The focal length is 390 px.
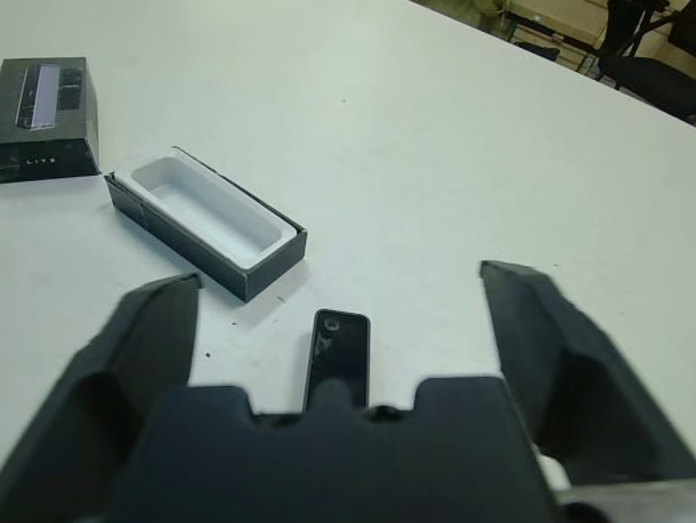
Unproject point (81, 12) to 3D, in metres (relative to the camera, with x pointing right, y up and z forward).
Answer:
(-0.270, 0.252, 0.411)

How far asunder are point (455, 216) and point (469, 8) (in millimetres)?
2292

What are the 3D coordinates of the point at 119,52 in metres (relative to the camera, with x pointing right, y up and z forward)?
(-0.206, 0.188, 0.367)

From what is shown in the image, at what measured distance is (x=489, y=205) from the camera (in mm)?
307

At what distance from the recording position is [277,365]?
0.593 feet

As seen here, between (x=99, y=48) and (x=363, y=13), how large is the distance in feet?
1.193

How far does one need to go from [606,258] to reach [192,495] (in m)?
0.318

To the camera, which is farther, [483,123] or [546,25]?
[546,25]

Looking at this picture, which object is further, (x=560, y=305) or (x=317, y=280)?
(x=317, y=280)

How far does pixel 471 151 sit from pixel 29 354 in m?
0.344

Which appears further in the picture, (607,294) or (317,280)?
(607,294)

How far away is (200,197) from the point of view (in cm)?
24.2

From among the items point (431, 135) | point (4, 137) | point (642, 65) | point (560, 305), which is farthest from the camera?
point (642, 65)

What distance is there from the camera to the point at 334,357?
173mm

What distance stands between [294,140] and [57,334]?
0.214m

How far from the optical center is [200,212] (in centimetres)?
23.8

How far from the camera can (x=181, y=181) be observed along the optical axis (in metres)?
0.245

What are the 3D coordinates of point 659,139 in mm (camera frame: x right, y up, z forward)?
(362, 142, 472)

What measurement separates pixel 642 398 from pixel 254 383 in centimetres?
14.5

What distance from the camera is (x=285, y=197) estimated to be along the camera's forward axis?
10.54 inches

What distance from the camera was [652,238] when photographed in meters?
0.318

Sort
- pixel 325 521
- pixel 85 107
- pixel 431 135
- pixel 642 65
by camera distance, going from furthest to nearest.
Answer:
1. pixel 642 65
2. pixel 431 135
3. pixel 85 107
4. pixel 325 521

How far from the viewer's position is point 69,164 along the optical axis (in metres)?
0.238
